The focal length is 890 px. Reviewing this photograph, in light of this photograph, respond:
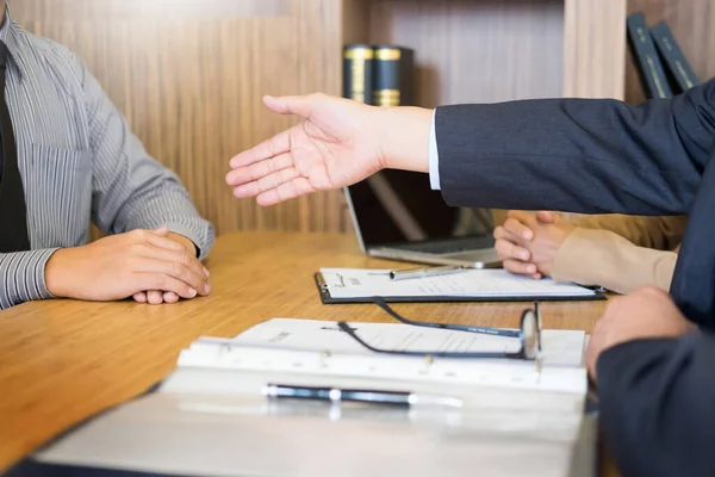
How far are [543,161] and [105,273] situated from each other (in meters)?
0.58

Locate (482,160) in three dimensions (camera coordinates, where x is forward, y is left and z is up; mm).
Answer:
(1046, -146, 92)

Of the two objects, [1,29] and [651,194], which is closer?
[651,194]

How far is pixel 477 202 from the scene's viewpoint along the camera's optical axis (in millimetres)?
1070

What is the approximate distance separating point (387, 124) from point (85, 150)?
0.79 metres

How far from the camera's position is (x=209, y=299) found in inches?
46.9

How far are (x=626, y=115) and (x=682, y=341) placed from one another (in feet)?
1.49

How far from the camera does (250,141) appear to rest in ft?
6.51

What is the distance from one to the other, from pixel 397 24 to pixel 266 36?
0.35 metres

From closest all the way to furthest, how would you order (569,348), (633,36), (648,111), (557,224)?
(569,348) < (648,111) < (557,224) < (633,36)

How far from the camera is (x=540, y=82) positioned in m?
2.07

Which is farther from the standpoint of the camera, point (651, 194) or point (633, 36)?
point (633, 36)

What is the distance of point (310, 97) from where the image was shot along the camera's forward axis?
3.62ft

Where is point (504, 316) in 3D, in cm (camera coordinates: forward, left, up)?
(108, -18, -9)

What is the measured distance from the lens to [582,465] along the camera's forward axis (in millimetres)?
574

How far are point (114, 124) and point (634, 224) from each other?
97 cm

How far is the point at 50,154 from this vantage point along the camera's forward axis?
1574 millimetres

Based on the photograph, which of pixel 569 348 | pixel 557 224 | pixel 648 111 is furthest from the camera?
pixel 557 224

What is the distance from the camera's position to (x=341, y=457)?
0.57 metres

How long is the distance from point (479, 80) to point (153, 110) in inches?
30.1

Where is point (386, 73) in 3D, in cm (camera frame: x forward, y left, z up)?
(193, -6, 36)

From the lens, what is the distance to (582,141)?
1025 millimetres

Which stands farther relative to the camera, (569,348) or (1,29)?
(1,29)
